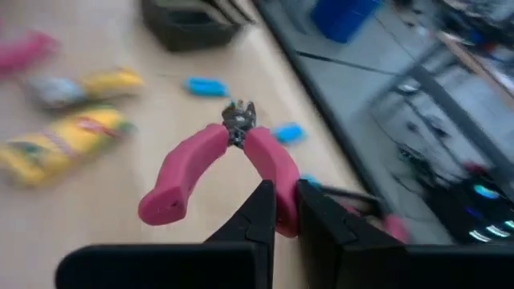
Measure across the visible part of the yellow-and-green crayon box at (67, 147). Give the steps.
Real span ≈ 3.8 cm
Opposite edges: (56, 121), (74, 164)
Span in pixels = √((74 − 56)² + (164 − 121)²) = 47 px
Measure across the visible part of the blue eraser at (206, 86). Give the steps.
Real span ≈ 5.4 cm
Opposite edges: (186, 86), (226, 86)
Span in pixels = 226 − 186 = 40 px
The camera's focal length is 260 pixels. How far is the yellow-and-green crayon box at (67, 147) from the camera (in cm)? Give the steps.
Depth = focal length × real span / span in pixels = 260 × 3.8 / 47 = 21.0 cm
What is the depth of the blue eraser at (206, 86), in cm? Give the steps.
Depth = focal length × real span / span in pixels = 260 × 5.4 / 40 = 35.1 cm
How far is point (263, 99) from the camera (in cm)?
40.2
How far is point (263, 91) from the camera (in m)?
0.414
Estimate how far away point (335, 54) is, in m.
2.990
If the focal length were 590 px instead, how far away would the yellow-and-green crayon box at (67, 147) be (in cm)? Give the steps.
Depth = focal length × real span / span in pixels = 590 × 3.8 / 47 = 47.7 cm
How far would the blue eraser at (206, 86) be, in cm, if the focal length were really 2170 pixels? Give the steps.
Depth = focal length × real span / span in pixels = 2170 × 5.4 / 40 = 292.9 cm
